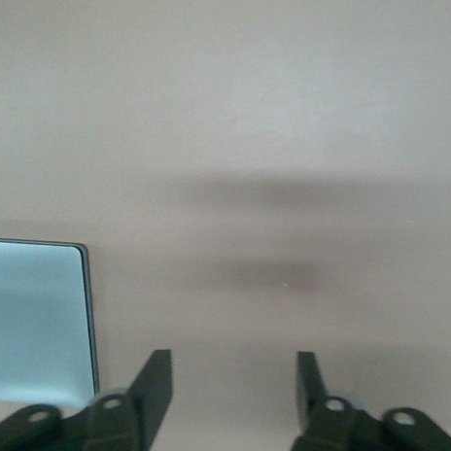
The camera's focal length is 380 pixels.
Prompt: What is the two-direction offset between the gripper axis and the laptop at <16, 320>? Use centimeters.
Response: You'd move 27.9 centimeters to the left and 7.4 centimeters down.

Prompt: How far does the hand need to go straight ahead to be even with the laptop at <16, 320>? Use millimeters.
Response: Around 277 millimeters to go.

